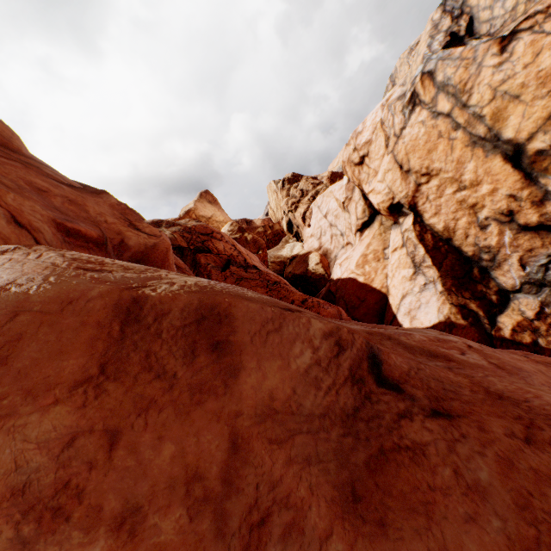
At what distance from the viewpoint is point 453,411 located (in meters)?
2.92

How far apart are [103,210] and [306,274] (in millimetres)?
34773

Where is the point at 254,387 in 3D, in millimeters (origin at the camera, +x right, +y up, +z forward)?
(-157, -834, 2045)

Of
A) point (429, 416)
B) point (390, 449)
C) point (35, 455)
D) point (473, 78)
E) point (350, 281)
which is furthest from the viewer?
point (350, 281)

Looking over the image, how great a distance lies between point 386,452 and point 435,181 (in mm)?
18329

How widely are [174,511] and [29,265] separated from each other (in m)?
2.00

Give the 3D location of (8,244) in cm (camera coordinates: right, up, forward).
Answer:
(-473, 56, 488)

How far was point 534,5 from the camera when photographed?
11.9 meters

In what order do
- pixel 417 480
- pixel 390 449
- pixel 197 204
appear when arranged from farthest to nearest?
pixel 197 204
pixel 390 449
pixel 417 480

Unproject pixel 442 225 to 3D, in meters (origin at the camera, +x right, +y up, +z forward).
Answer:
(10.35, 3.13, 17.11)

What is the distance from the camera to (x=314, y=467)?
194 cm

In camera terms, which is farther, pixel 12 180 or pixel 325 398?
pixel 12 180

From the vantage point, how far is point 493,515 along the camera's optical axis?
2045 millimetres

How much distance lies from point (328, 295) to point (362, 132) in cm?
1365

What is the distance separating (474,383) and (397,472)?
7.05 ft

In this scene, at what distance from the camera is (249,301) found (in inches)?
90.7

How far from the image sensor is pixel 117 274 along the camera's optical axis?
7.52 ft

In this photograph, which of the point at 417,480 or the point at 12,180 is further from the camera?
the point at 12,180

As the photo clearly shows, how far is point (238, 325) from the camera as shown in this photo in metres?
2.14

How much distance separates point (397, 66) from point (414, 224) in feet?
192

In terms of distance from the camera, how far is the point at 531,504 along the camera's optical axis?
2.14 meters

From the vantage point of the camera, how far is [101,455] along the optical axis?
1486 mm
